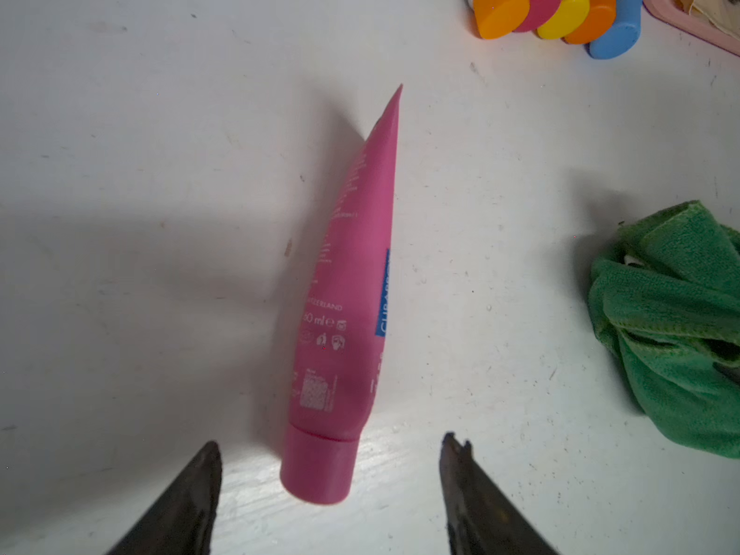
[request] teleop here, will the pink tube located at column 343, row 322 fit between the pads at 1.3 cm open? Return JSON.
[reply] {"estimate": false}
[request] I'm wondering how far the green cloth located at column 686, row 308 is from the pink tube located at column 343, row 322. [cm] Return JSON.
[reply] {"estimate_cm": 20.5}
